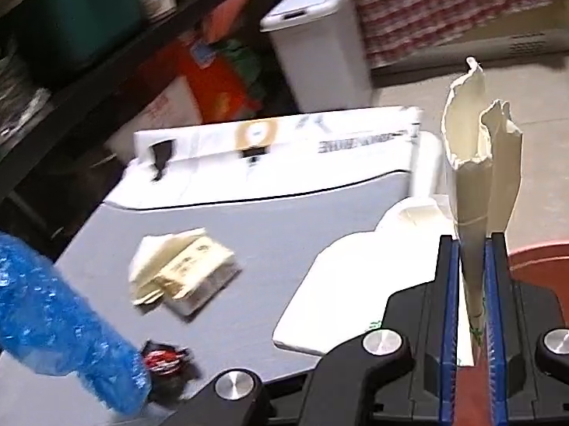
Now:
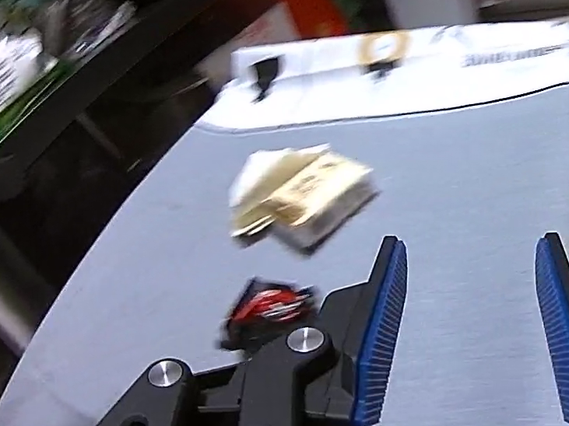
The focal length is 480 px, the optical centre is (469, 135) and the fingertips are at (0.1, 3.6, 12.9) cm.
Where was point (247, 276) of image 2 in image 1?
[144, 338]
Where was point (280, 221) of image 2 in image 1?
[166, 294]
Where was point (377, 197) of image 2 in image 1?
[240, 274]
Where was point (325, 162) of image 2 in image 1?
[200, 245]
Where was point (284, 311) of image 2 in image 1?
[166, 367]
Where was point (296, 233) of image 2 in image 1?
[178, 304]
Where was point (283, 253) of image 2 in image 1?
[171, 320]
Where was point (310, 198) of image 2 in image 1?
[187, 276]
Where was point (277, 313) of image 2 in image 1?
[162, 369]
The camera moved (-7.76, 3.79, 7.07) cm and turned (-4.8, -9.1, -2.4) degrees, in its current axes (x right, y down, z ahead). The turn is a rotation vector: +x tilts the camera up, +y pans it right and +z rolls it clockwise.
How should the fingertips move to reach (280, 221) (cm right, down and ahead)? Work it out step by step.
In image 1: (166, 294)
Lens distortion: too large to triangulate
Depth by eye ≈ 32.5 cm
Right of the camera ≈ -13.7 cm
Down from the camera ≈ 6.2 cm
Offset = (right, down, depth) − fingertips = (-13.7, 6.2, 32.5) − (0.1, 3.6, 12.9) = (-13.8, 2.6, 19.6) cm
Between the fingers? no
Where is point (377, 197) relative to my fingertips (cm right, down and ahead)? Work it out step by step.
In image 1: (240, 274)
Lens distortion: too large to triangulate
Depth by eye ≈ 35.3 cm
Right of the camera ≈ -6.9 cm
Down from the camera ≈ 4.7 cm
Offset = (right, down, depth) − fingertips = (-6.9, 4.7, 35.3) − (0.1, 3.6, 12.9) = (-7.0, 1.1, 22.4) cm
Between the fingers? no
